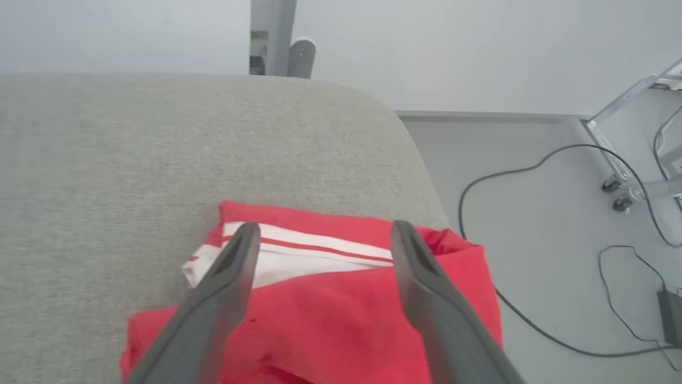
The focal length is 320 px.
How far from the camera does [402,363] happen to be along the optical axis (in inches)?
7.45

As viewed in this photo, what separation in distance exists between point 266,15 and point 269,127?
0.280 meters

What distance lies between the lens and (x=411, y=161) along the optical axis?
13.89 inches

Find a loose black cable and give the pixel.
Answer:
[522,170]

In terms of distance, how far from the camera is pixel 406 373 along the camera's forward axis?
0.188 meters

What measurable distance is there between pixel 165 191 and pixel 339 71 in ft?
1.581

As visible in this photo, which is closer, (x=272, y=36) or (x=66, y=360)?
(x=66, y=360)

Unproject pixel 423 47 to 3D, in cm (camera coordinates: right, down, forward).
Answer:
(16.5, -29.0, 64.1)

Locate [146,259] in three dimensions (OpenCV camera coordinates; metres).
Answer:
(-0.130, 0.046, 0.210)

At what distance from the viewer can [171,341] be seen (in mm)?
67

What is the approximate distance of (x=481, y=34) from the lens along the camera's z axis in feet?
2.128

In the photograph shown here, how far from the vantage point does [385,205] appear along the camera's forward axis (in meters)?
0.298

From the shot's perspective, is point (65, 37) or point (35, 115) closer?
point (35, 115)

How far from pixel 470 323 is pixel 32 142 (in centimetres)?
31.9

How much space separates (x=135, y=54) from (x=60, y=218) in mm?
304

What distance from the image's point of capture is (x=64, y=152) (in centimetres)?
23.2

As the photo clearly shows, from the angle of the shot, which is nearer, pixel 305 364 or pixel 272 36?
pixel 305 364

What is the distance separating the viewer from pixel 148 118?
271mm
